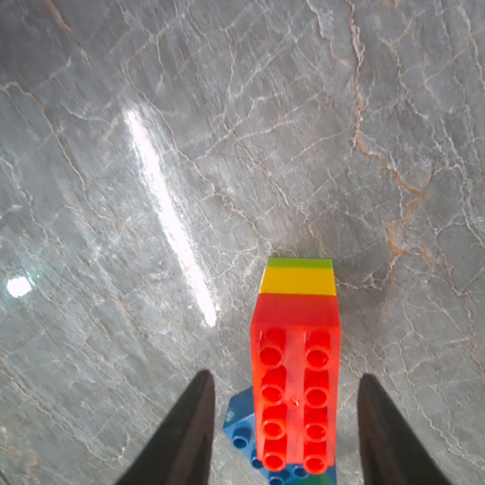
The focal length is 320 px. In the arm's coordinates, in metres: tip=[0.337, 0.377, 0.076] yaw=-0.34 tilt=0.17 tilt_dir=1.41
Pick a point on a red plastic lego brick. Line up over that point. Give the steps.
Red plastic lego brick: pixel (294, 329)
Where the gripper would land: (285, 353)
Error right in the picture ≈ 0.003 m
Error up in the picture ≈ 0.009 m
Picture right, in the arm's axes = (cos(yaw), sin(yaw)) = (cos(-0.34), sin(-0.34)) = (0.943, -0.333)
Picture up, in the arm's axes = (-sin(yaw), cos(yaw)) = (0.333, 0.943)
Move = error right · picture right + error up · picture up = 0.003 · (0.943, -0.333) + 0.009 · (0.333, 0.943) = (0.006, 0.007) m
Target = tip + move = (0.337, 0.377) + (0.006, 0.007) = (0.343, 0.384) m
Distance to move = √(0.006² + 0.007²) = 0.009 m
Lined up before the move (within 0.02 m)? 0.009 < 0.02, so yes
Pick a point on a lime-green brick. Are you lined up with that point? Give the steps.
Lime-green brick: pixel (285, 263)
Where the gripper would land: (285, 353)
Error right in the picture ≈ -0.001 m
Error up in the picture ≈ 0.012 m
Picture right, in the arm's axes = (cos(yaw), sin(yaw)) = (cos(-0.34), sin(-0.34)) = (0.943, -0.333)
Picture up, in the arm's axes = (-sin(yaw), cos(yaw)) = (0.333, 0.943)
Move = error right · picture right + error up · picture up = -0.001 · (0.943, -0.333) + 0.012 · (0.333, 0.943) = (0.003, 0.012) m
Target = tip + move = (0.337, 0.377) + (0.003, 0.012) = (0.340, 0.389) m
Distance to move = √(0.003² + 0.012²) = 0.012 m
Lined up (within 0.02 m)? 0.012 < 0.02, so yes
